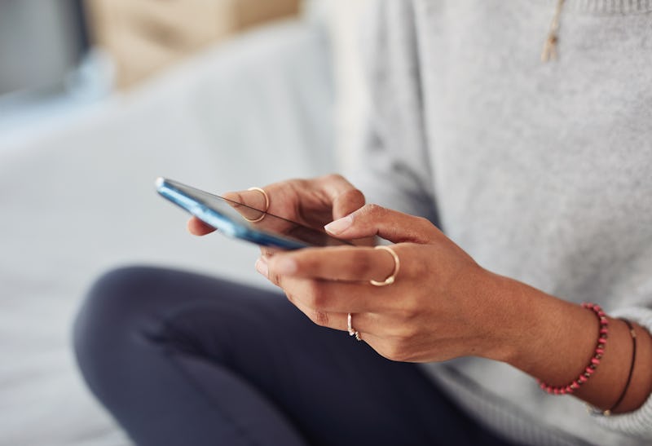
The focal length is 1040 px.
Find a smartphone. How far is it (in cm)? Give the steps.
Location: (242, 218)
Opposite edges: (156, 186), (350, 243)
Size in the image = √((350 − 156)² + (243 − 186)²) = 202 px
Actual size ≈ 11.0 cm
Depth = focal length × actual size ÷ size in the image = 1040 × 11.0 ÷ 202 = 56.6 cm
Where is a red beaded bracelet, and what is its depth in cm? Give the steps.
Location: (593, 358)
Opposite edges: (564, 394), (605, 315)
Size in the image = √((605 − 564)² + (394 − 315)²) = 89 px
Actual size ≈ 5.8 cm
Depth = focal length × actual size ÷ size in the image = 1040 × 5.8 ÷ 89 = 67.8 cm
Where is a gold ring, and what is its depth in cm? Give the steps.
Location: (395, 267)
Opposite edges: (385, 284), (392, 249)
Size in the image = √((392 − 385)² + (284 − 249)²) = 36 px
Actual size ≈ 1.9 cm
Depth = focal length × actual size ÷ size in the image = 1040 × 1.9 ÷ 36 = 54.9 cm
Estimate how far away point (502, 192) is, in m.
0.782
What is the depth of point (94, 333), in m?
0.774
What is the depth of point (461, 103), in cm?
80.2
